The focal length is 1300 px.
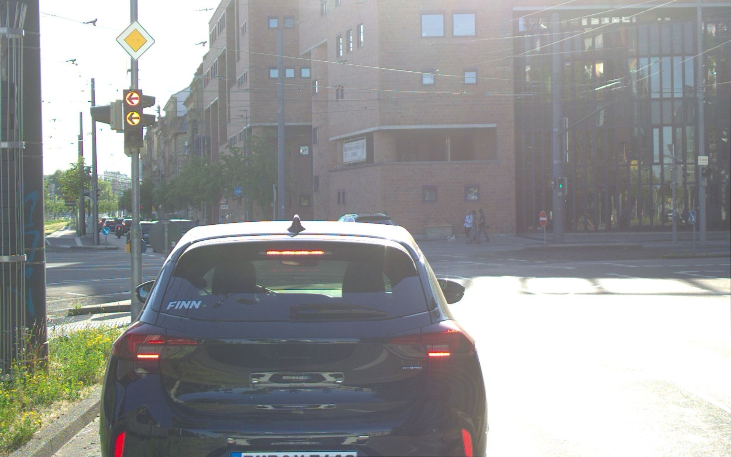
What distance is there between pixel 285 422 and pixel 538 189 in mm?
70508

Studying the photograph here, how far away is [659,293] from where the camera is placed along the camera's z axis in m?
24.3

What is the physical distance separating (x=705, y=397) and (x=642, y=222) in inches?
2457

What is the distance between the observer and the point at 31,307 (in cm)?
1055

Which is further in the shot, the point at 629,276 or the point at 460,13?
the point at 460,13

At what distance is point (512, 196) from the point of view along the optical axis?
2933 inches

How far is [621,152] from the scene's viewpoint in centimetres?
7875

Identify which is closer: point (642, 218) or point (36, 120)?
point (36, 120)

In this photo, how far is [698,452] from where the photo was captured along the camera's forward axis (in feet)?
27.1

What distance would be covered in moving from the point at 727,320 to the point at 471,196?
185 feet

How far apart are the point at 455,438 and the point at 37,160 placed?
6.47 m

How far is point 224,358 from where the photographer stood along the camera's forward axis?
530cm

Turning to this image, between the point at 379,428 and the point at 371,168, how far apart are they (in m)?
73.9

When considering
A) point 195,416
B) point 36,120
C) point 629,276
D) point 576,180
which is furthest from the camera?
point 576,180

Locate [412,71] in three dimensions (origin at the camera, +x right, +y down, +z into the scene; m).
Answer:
(2.80, -8.68, 74.64)

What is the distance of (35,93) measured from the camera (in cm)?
1076

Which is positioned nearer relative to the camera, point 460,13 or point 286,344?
point 286,344

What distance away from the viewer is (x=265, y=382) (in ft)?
17.1

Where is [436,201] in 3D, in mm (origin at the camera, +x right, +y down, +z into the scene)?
(4184, -1282, 74690)

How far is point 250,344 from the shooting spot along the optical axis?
5343 millimetres

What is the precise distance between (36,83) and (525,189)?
64.7m

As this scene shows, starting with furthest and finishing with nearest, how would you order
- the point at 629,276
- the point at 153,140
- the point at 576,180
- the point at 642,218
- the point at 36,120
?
1. the point at 642,218
2. the point at 576,180
3. the point at 629,276
4. the point at 153,140
5. the point at 36,120

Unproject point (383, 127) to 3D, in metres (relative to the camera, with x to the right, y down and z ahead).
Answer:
(1.19, -5.61, 76.22)
